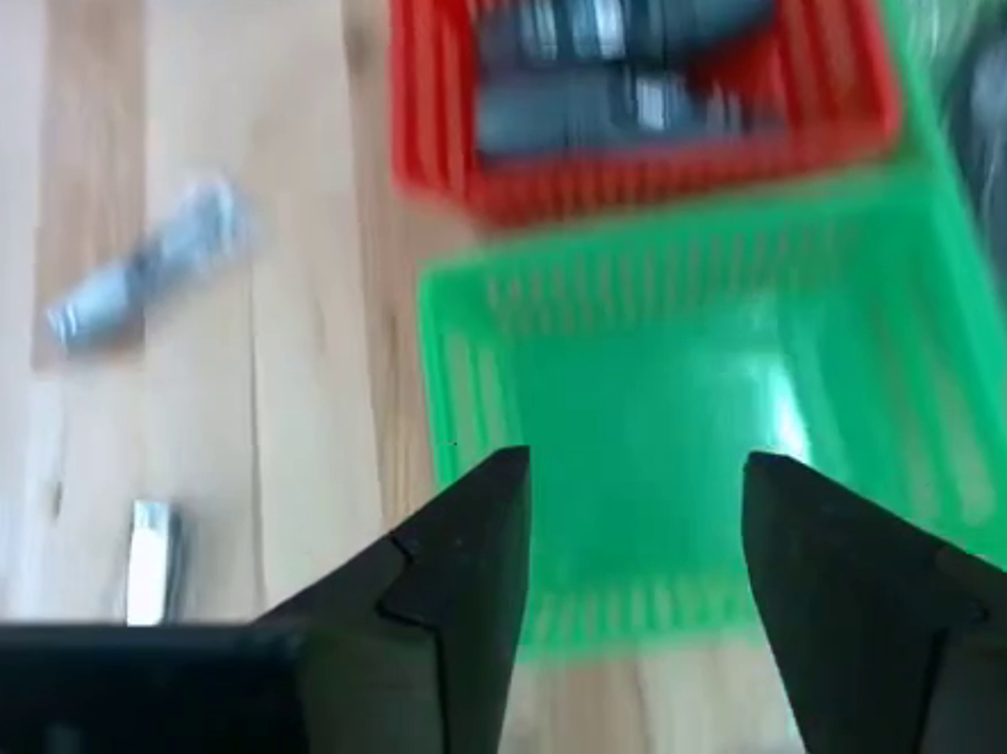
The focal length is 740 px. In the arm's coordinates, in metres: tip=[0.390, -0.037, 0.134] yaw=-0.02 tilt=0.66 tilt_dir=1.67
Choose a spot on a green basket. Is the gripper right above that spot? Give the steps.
Green basket: at (710, 332)
Where the gripper would land: (637, 527)
Error right in the image ≈ 0.027 m
Error up in the image ≈ 0.067 m
Image right, in the arm's axes = (cos(yaw), sin(yaw)) = (cos(-0.02), sin(-0.02)) = (1.000, -0.020)
Image up, in the arm's axes = (-sin(yaw), cos(yaw)) = (0.020, 1.000)
Move = error right × image right + error up × image up = 0.027 × (1.000, -0.020) + 0.067 × (0.020, 1.000) = (0.028, 0.066) m
Goal = tip + move = (0.390, -0.037) + (0.028, 0.066) = (0.418, 0.029) m
Distance to move = √(0.028² + 0.066²) = 0.072 m
Lined up (within 0.02 m)? 0.072 ≥ 0.02, so no
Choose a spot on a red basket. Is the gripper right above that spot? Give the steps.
Red basket: at (810, 71)
Where the gripper would land: (637, 527)
Error right in the image ≈ 0.064 m
Error up in the image ≈ 0.156 m
Image right, in the arm's axes = (cos(yaw), sin(yaw)) = (cos(-0.02), sin(-0.02)) = (1.000, -0.020)
Image up, in the arm's axes = (-sin(yaw), cos(yaw)) = (0.020, 1.000)
Move = error right × image right + error up × image up = 0.064 × (1.000, -0.020) + 0.156 × (0.020, 1.000) = (0.067, 0.155) m
Goal = tip + move = (0.390, -0.037) + (0.067, 0.155) = (0.457, 0.118) m
Distance to move = √(0.067² + 0.155²) = 0.169 m
Lined up (within 0.02 m)? 0.169 ≥ 0.02, so no
